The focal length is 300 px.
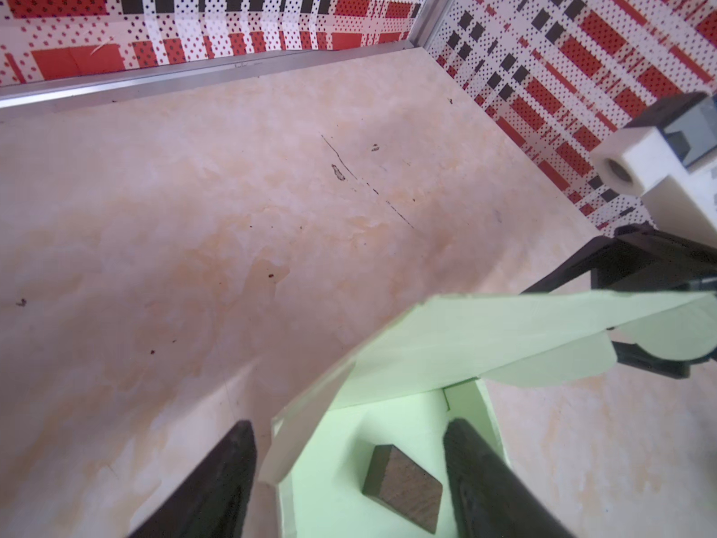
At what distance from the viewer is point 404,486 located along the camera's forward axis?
206mm

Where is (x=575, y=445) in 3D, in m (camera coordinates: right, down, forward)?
(0.210, 0.160, 0.301)

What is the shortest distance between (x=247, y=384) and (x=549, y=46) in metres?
0.649

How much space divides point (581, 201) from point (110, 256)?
28.05 inches

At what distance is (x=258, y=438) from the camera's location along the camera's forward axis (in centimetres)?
19.6

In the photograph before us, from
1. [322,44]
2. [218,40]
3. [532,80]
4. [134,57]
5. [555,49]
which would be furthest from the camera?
[532,80]

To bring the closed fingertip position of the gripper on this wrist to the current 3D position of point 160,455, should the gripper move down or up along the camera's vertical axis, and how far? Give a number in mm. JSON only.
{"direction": "down", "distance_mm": 50}

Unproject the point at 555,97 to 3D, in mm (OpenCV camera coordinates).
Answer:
(342, -280, 535)

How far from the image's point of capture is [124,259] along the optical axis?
208 mm

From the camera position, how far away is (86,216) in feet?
0.690

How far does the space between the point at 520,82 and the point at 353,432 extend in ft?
2.026

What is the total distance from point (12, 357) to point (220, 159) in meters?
0.192

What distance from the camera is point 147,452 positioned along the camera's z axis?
6.73 inches

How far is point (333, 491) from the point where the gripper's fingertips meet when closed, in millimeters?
137

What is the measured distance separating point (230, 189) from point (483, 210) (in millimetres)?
317

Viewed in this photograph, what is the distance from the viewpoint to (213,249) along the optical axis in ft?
0.782

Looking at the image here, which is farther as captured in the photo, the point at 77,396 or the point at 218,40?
the point at 218,40

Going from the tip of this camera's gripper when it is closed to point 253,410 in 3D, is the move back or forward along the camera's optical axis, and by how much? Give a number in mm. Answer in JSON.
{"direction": "forward", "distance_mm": 107}

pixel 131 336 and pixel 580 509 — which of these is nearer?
pixel 131 336

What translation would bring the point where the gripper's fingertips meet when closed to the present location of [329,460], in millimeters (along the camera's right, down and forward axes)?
(-17, 72, 113)

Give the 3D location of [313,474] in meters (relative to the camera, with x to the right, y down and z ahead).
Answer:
(-0.030, 0.126, 0.200)

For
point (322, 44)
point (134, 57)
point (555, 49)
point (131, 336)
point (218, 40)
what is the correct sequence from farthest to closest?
point (555, 49) → point (322, 44) → point (218, 40) → point (134, 57) → point (131, 336)

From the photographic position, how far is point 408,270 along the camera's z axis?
312 mm

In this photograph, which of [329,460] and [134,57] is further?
[134,57]

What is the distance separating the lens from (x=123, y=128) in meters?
0.251

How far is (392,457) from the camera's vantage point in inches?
8.13

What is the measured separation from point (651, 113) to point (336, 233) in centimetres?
22.8
